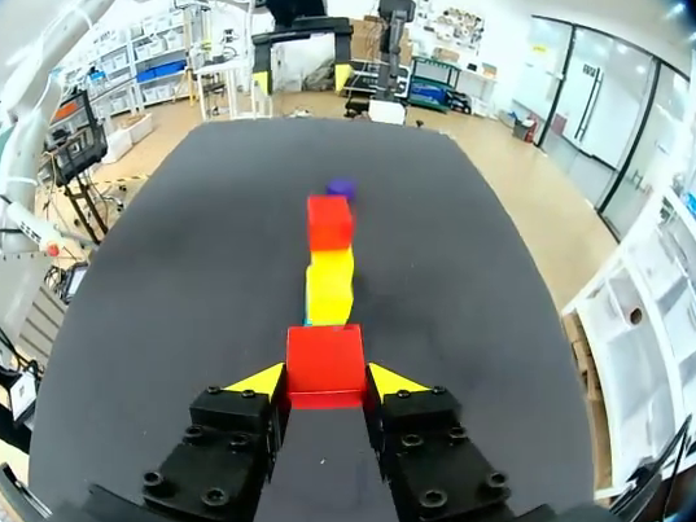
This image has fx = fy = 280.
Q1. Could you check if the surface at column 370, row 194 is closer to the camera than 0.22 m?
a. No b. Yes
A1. a

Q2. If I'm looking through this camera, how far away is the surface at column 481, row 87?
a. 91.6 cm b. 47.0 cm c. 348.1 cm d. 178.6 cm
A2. c

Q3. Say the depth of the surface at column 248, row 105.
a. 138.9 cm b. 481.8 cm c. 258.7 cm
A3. c

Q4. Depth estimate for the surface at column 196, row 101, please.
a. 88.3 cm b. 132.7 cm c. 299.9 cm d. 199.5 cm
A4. c

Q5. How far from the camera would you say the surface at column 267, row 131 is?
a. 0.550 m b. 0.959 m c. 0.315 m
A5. a

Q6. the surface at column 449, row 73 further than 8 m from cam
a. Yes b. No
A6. b

